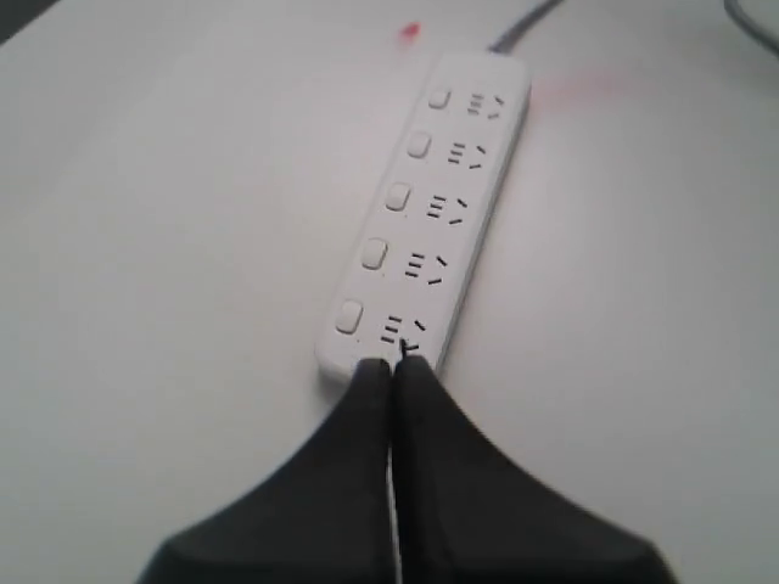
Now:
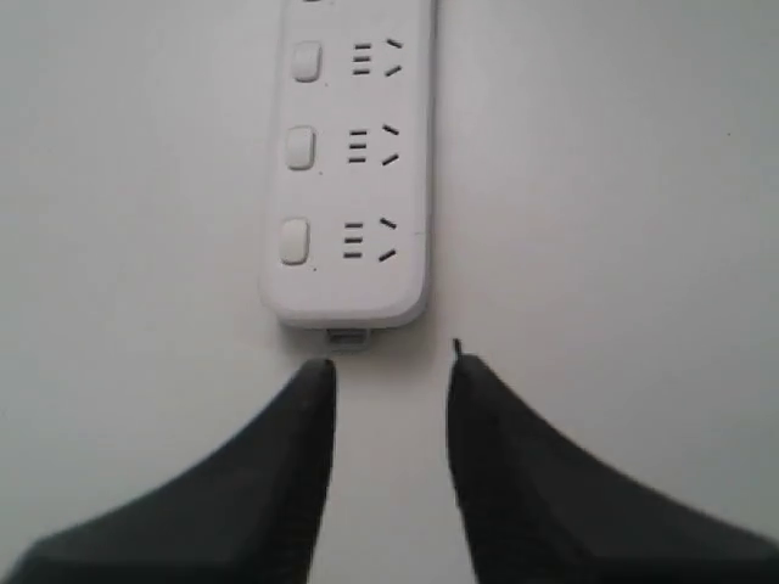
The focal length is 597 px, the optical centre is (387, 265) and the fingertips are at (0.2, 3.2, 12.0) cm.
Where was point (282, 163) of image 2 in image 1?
[358, 261]
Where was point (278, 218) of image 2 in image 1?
[342, 297]
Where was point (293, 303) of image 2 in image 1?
[336, 359]
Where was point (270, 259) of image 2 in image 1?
[328, 324]
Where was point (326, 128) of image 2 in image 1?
[397, 245]
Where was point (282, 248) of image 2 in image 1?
[339, 319]
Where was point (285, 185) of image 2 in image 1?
[355, 276]
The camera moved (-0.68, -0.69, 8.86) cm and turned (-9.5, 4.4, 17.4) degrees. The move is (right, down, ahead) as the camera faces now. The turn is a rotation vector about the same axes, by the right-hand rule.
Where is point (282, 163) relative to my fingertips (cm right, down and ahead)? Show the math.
In image 1: (358, 261)
Lens distortion: small
Corrected for the turn = (358, 261) rotated by (9.5, -4.4, -17.4) degrees = (297, 178)
Parallax in x = 297 − 282 = 15 px
Pixels from centre = 297 − 387 = -90 px
Depth = (focal length × move right − pixels from centre × move ahead) ÷ parallax = (597 × (-0.68) − (-90) × 8.86) ÷ 15 = (-405.96 − (-797.4)) ÷ 15 = 391.44 ÷ 15 = 26.1 cm
Right of the camera = (x − centre x) × depth ÷ focal length = (282 − 387) × 26.1 ÷ 597 = -4.6 cm
Down from the camera = (y − centre y) × depth ÷ focal length = (163 − 265) × 26.1 ÷ 597 = -4.5 cm
Offset = (right, down, depth) − fingertips = (-4.6, -4.5, 26.1) − (0.2, 3.2, 12.0) = (-4.8, -7.7, 14.1) cm
If I closed now, would that point be between the fingertips? no
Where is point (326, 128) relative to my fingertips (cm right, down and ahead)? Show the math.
In image 1: (397, 245)
Lens distortion: small
Corrected for the turn = (397, 245) rotated by (9.5, -4.4, -17.4) degrees = (330, 151)
Parallax in y = 151 − 128 = 23 px
Pixels from centre = 151 − 265 = -114 px
Depth = (focal length × move down − pixels from centre × move ahead) ÷ parallax = (597 × (-0.69) − (-114) × 8.86) ÷ 23 = (-411.93 − (-1010.04)) ÷ 23 = 598.11 ÷ 23 = 26.0 cm
Right of the camera = (x − centre x) × depth ÷ focal length = (326 − 387) × 26.0 ÷ 597 = -2.7 cm
Down from the camera = (y − centre y) × depth ÷ focal length = (128 − 265) × 26.0 ÷ 597 = -6.0 cm
Offset = (right, down, depth) − fingertips = (-2.7, -6.0, 26.0) − (0.2, 3.2, 12.0) = (-2.9, -9.2, 14.0) cm
If I closed now, would that point be between the fingertips? no
